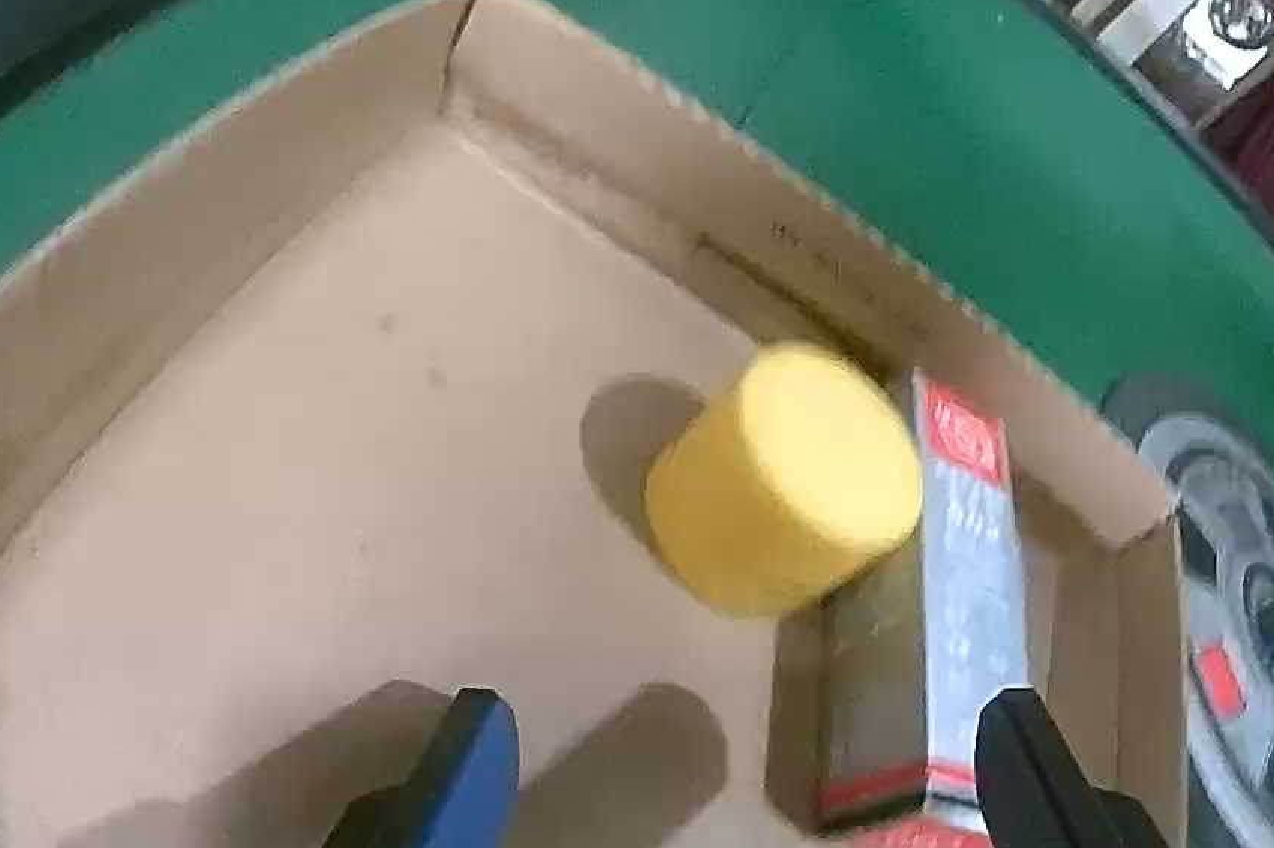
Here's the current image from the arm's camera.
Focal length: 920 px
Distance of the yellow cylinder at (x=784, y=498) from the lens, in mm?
138 mm.

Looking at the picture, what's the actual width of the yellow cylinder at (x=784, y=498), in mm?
49 mm.

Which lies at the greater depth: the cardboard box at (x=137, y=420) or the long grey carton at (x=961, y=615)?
The long grey carton.

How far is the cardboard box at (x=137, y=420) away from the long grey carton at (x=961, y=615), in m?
0.137 m.

